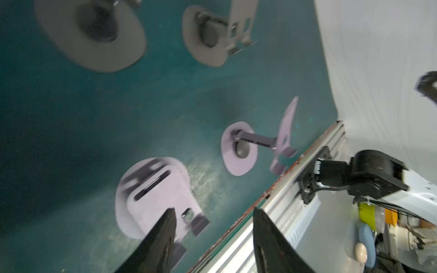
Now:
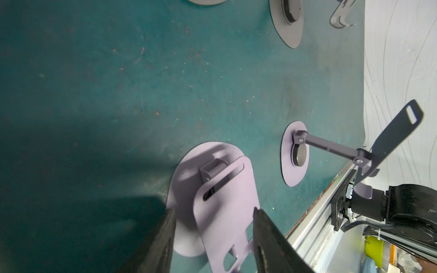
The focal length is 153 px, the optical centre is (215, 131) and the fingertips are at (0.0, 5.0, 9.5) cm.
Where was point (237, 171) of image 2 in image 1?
[164, 176]
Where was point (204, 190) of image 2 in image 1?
[134, 193]
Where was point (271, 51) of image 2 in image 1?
[195, 76]
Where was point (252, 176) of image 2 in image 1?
[183, 176]
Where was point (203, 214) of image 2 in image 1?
[136, 209]
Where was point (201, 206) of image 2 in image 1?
[134, 205]
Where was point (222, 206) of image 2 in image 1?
[152, 203]
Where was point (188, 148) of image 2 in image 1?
[126, 168]
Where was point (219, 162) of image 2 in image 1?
[151, 172]
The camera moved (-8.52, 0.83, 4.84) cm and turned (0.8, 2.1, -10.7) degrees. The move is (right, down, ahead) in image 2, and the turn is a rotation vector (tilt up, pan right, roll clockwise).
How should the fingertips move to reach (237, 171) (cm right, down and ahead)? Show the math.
Same point in image 1: (164, 176)
Lens distortion: small
With the camera's turn undone = (164, 176) rotated by (-0.8, -2.1, 10.7) degrees = (150, 168)
Shift in x = 150 - 237 = -87 px
Pixels from centre = 150 - 215 = -65 px
Depth = (focal length * move right - pixels from centre * move ahead) / shift = (153 * (-8.52) - (-65) * 4.84) / (-87) = (-1303.56 - (-314.6)) / (-87) = -988.96 / (-87) = 11.4 cm
Right of the camera ≈ 1.6 cm
Down from the camera ≈ 2.7 cm
Offset = (right, down, depth) - fingertips = (1.6, 2.7, 11.4) - (0.0, 5.0, 9.5) = (1.6, -2.3, 1.9) cm
Would the fingertips close on that exact spot? no
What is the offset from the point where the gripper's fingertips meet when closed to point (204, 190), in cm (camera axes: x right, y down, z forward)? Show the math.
Same point in image 1: (134, 193)
Lens distortion: small
With the camera's turn undone = (134, 193) rotated by (-0.8, -2.1, 10.7) degrees = (116, 180)
Shift in x = 116 - 204 = -88 px
Pixels from centre = 116 - 215 = -99 px
Depth = (focal length * move right - pixels from centre * move ahead) / shift = (153 * (-8.52) - (-99) * 4.84) / (-88) = (-1303.56 - (-479.16)) / (-88) = -824.4 / (-88) = 9.4 cm
Right of the camera ≈ -0.7 cm
Down from the camera ≈ 3.3 cm
Offset = (right, down, depth) - fingertips = (-0.7, 3.3, 9.4) - (0.0, 5.0, 9.5) = (-0.7, -1.7, -0.1) cm
Would the fingertips close on that exact spot? maybe
